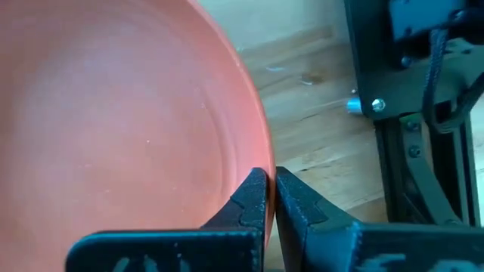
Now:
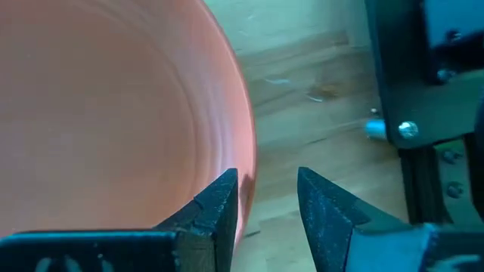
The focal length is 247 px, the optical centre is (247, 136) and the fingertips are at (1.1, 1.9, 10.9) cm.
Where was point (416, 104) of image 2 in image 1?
[385, 85]
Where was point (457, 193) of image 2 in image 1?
[415, 154]
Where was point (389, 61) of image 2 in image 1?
[363, 51]
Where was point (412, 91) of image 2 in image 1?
[381, 74]
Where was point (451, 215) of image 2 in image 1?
[412, 172]
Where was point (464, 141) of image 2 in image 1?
[422, 114]
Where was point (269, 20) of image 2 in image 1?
[267, 19]
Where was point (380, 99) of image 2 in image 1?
[357, 82]
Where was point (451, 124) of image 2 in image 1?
[412, 100]
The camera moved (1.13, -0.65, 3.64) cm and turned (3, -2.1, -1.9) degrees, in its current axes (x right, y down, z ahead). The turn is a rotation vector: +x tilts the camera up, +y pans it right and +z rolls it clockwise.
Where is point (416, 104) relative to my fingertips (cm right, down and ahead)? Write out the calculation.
Match in image 1: (385, 85)
Lens distortion: small
Without the rotation = (385, 85) rotated by (-3, 2.1, 1.9) degrees = (397, 102)
Parallax in x = 397 - 416 = -19 px
Pixels from centre = 397 - 247 = 150 px
Depth = (focal length * move right - pixels from centre * move ahead) / parallax = (247 * 1.13 - 150 * 3.64) / (-19) = (279.11 - 546) / (-19) = -266.89 / (-19) = 14.0 cm
Right of the camera ≈ 9.7 cm
Down from the camera ≈ -1.8 cm
From the fingertips = (right, down, depth) - fingertips = (9.7, -1.8, 14.0) - (1.1, 1.9, 10.9) = (8.6, -3.7, 3.1) cm
Between the fingers? no
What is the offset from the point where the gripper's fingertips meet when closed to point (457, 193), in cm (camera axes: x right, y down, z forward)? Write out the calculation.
Match in image 1: (415, 154)
Lens distortion: small
Without the rotation = (415, 154) rotated by (-3, 2.1, 1.9) degrees = (429, 174)
Parallax in x = 429 - 457 = -28 px
Pixels from centre = 429 - 247 = 182 px
Depth = (focal length * move right - pixels from centre * move ahead) / parallax = (247 * 1.13 - 182 * 3.64) / (-28) = (279.11 - 662.48) / (-28) = -383.37 / (-28) = 13.7 cm
Right of the camera ≈ 11.8 cm
Down from the camera ≈ 3.2 cm
From the fingertips = (right, down, depth) - fingertips = (11.8, 3.2, 13.7) - (1.1, 1.9, 10.9) = (10.7, 1.3, 2.8) cm
Between the fingers? no
